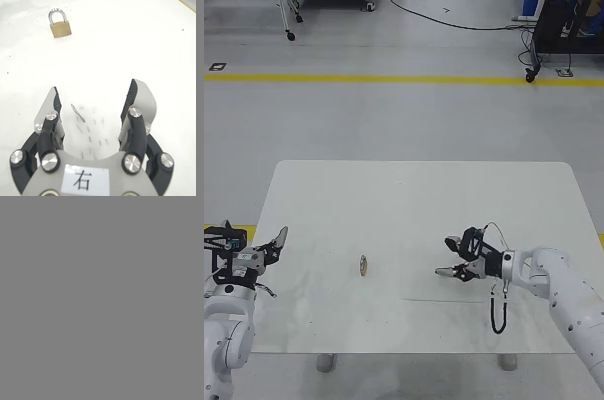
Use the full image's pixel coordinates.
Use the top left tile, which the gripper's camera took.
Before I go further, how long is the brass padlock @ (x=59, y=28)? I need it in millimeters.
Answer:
61 millimeters.
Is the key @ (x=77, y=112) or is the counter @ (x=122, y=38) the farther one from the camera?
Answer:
Farther: the counter
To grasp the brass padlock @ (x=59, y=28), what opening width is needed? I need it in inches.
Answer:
Somewhere near 1.7 inches.
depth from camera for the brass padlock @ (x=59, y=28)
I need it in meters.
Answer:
Depth: 0.256 meters.
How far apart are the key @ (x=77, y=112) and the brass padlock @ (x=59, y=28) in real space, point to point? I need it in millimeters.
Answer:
I'd say 198 millimeters.
